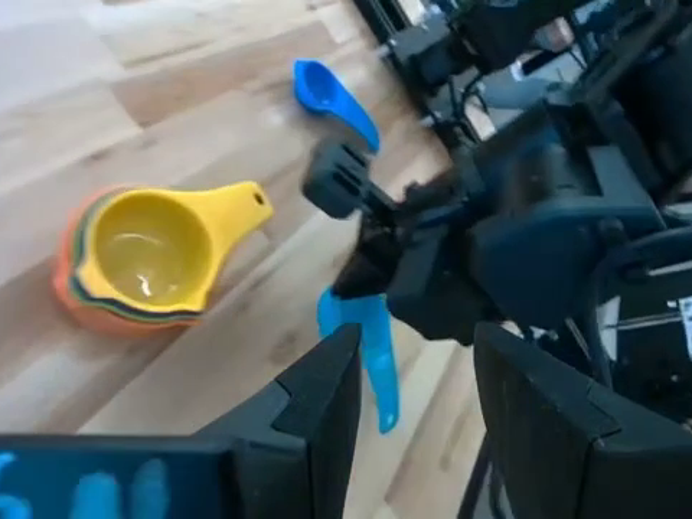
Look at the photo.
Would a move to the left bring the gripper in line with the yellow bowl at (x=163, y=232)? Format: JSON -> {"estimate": true}
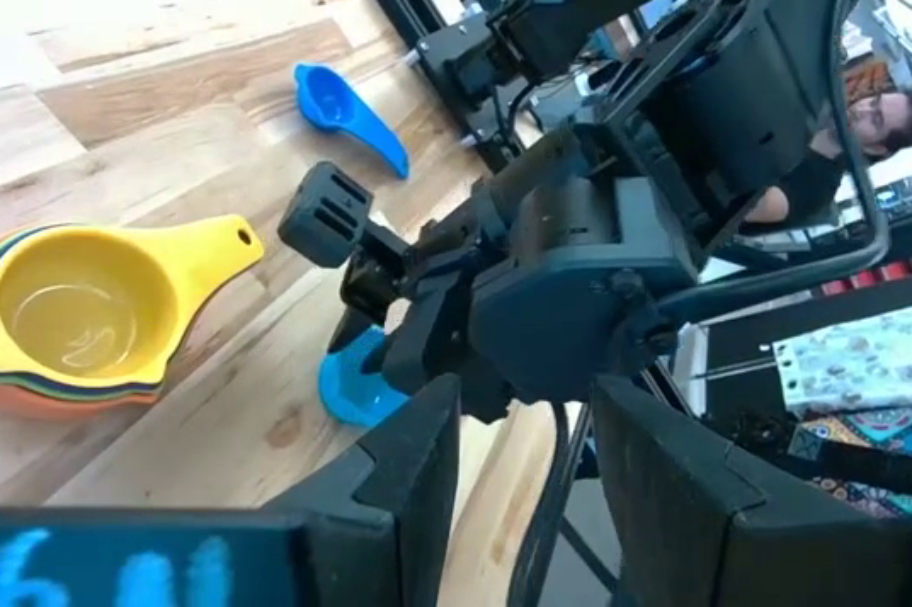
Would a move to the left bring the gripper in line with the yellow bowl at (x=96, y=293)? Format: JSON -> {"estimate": true}
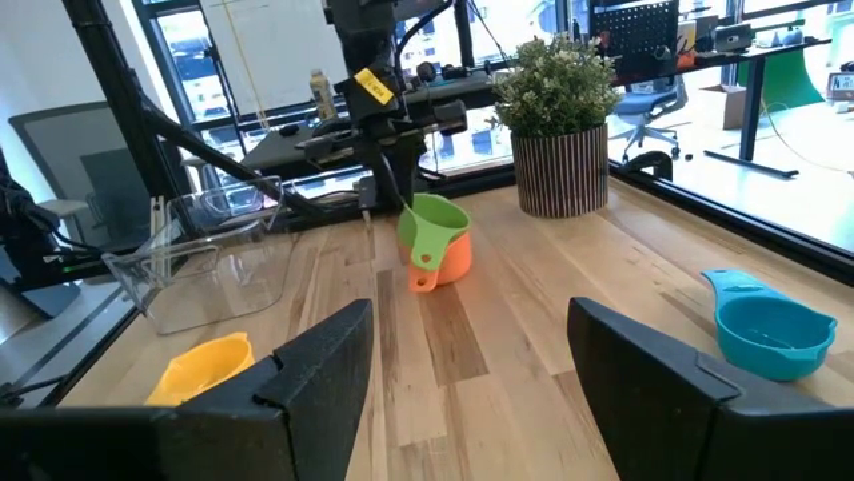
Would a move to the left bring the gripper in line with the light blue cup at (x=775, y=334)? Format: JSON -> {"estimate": false}
